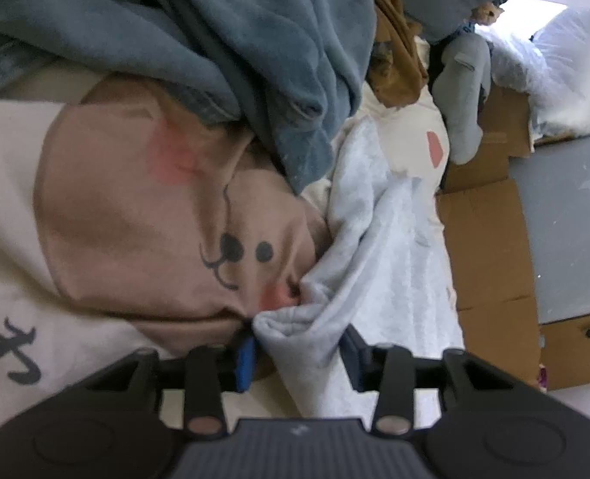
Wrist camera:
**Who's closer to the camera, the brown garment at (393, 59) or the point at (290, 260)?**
The point at (290, 260).

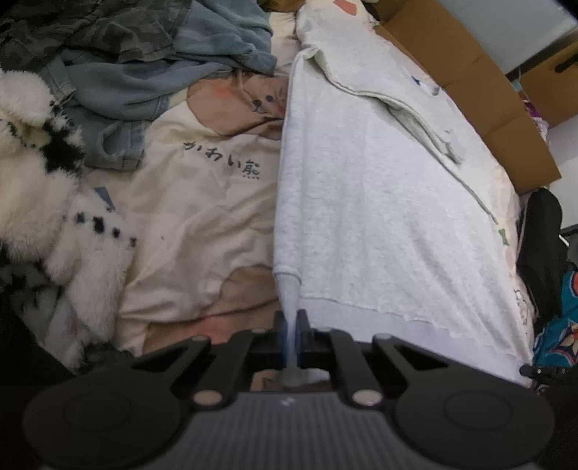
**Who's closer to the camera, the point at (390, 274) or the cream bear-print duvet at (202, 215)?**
The cream bear-print duvet at (202, 215).

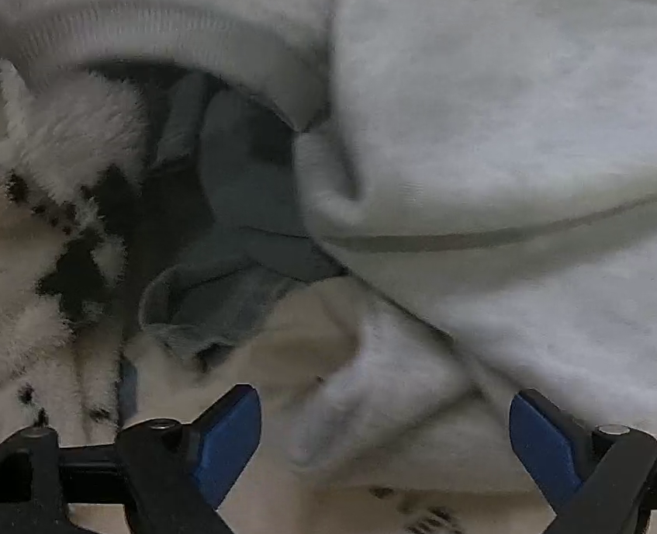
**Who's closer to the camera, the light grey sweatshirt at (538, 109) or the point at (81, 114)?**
The light grey sweatshirt at (538, 109).

